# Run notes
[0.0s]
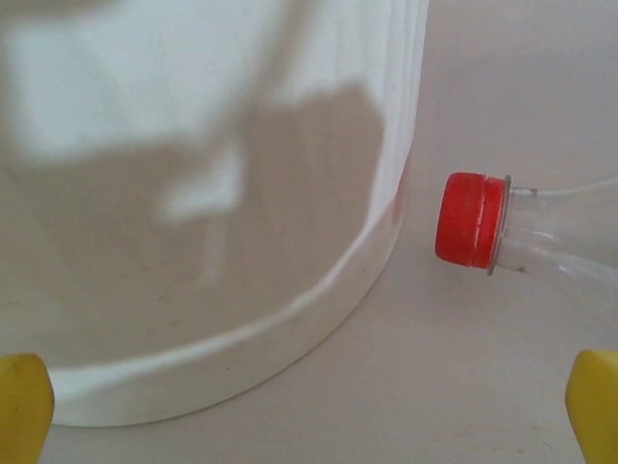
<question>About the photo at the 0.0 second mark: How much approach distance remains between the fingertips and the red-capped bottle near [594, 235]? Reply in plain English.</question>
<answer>The along-axis distance from the fingertips to the red-capped bottle near [594, 235] works out to 4.0 inches.</answer>
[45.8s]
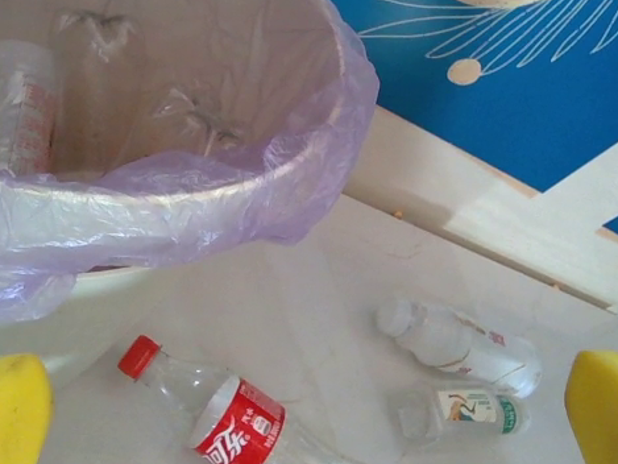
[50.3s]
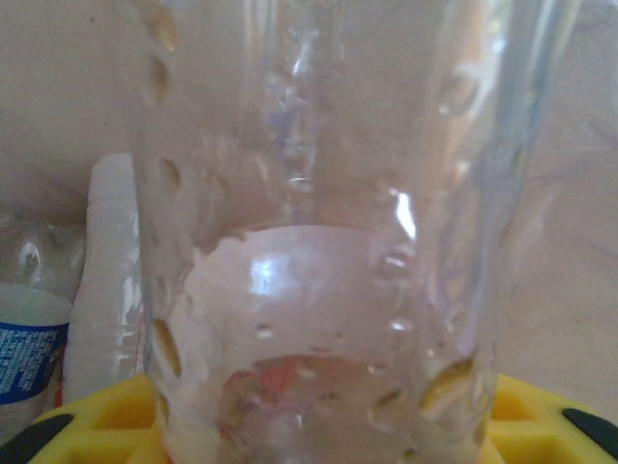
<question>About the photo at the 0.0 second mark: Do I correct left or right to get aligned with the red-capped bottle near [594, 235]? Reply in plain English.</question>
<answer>To center on the red-capped bottle near [594, 235], the arm must translate right.</answer>
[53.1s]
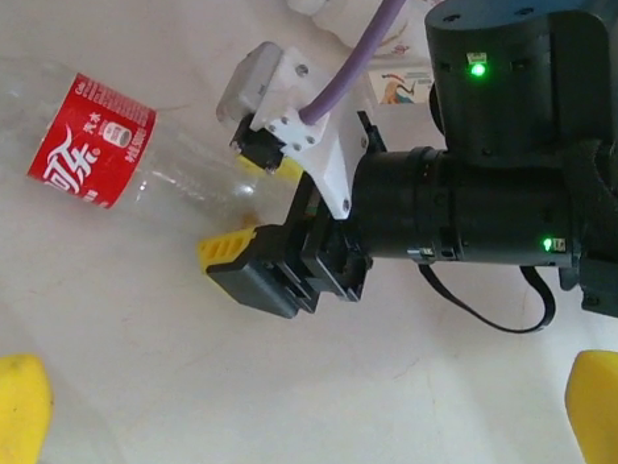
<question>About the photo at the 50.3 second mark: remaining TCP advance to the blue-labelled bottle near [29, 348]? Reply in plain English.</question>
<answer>The gripper's remaining advance to be level with the blue-labelled bottle near [29, 348] is 2.6 inches.</answer>
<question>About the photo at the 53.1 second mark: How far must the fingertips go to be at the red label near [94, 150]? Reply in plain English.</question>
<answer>The Euclidean distance from the gripper fingertips to the red label near [94, 150] is 7.9 inches.</answer>
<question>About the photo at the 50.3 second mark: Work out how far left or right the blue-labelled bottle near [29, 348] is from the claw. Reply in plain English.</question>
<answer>In the left-right direction, the blue-labelled bottle near [29, 348] is displaced from the claw by 5.3 inches to the left.</answer>
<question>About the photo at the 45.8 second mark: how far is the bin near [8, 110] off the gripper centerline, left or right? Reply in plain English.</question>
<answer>Laterally, the bin near [8, 110] lies away from the gripper tips by 7.6 inches to the left.</answer>
